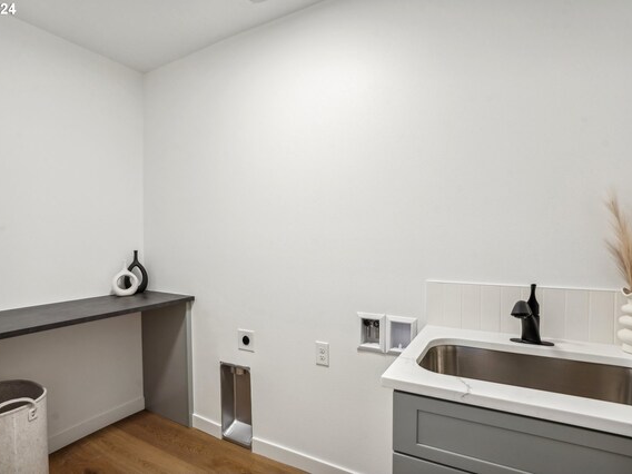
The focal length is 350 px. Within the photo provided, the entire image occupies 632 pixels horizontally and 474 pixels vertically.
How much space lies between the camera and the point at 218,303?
2.16m

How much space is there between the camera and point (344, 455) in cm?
171

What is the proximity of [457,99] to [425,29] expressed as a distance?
1.16 feet

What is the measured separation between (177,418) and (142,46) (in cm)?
239

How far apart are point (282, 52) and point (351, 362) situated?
5.42 feet

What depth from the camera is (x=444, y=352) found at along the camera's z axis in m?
1.32

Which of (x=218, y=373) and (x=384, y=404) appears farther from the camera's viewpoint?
(x=218, y=373)

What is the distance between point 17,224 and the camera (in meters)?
1.91

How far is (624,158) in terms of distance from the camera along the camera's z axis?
1.18 meters

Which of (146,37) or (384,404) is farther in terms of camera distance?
(146,37)

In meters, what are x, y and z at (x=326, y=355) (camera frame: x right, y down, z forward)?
(0.06, 0.60, 1.76)

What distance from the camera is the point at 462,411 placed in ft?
2.94

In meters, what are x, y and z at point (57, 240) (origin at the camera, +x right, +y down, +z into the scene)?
(-1.53, 0.02, 2.08)

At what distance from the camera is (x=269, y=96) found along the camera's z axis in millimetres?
1937

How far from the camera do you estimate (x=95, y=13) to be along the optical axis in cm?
185

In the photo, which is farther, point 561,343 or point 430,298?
point 430,298

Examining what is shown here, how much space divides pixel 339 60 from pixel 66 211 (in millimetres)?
1820

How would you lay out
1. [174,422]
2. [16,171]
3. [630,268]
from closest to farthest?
[630,268], [16,171], [174,422]

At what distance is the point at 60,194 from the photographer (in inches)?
82.6

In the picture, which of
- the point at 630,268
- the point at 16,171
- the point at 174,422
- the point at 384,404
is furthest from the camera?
the point at 174,422

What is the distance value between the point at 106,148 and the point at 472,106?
2214 mm

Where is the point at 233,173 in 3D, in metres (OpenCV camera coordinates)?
(-0.49, -0.38, 2.08)

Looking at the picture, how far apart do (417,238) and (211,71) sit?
1635 mm
